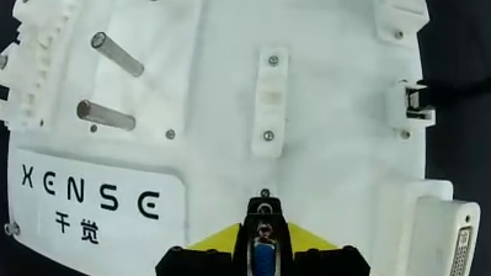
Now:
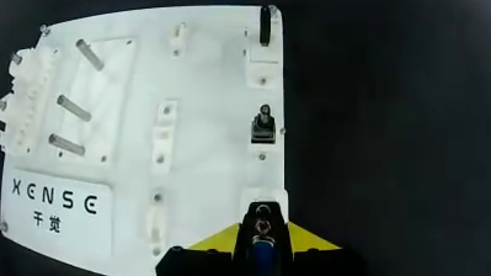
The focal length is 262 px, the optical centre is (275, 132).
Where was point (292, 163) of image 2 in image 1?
[430, 145]
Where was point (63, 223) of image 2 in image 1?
[102, 231]
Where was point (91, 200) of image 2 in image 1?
[149, 198]
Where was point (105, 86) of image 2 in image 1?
[165, 24]
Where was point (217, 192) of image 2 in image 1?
[348, 183]
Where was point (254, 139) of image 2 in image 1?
[408, 112]
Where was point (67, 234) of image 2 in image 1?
[109, 247]
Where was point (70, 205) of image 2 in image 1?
[113, 205]
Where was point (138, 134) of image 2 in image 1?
[225, 97]
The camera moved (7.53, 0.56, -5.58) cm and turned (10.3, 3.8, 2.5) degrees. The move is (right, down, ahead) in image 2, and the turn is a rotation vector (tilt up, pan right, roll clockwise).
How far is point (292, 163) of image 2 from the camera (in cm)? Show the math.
Match in image 1: (430, 145)
Lens distortion: too large to triangulate
Depth by eye ≈ 20.4 cm
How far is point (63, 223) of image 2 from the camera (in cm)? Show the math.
Match in image 1: (102, 231)
Lens distortion: too large to triangulate
Depth by eye ≈ 15.8 cm
